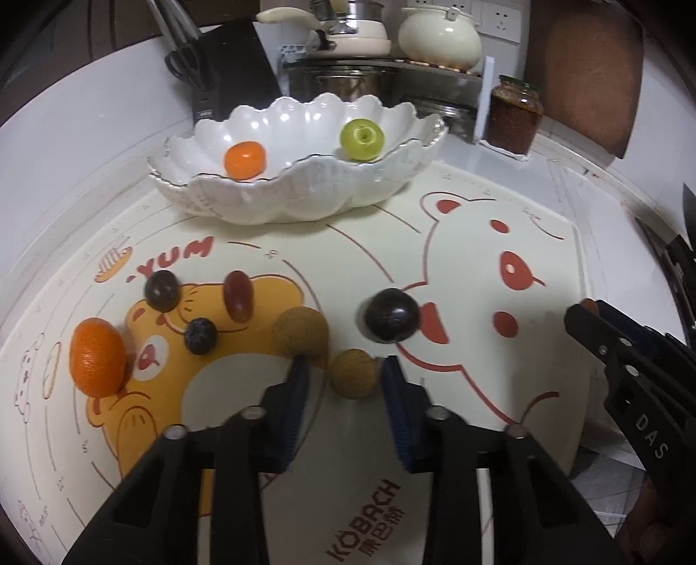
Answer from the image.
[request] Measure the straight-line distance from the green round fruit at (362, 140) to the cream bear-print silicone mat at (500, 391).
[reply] 10 inches
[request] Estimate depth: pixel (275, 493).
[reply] 4 inches
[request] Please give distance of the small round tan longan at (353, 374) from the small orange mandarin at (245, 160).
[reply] 9 inches
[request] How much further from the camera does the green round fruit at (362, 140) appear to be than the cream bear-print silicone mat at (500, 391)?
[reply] 5 inches
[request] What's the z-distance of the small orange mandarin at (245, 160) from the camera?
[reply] 9 inches
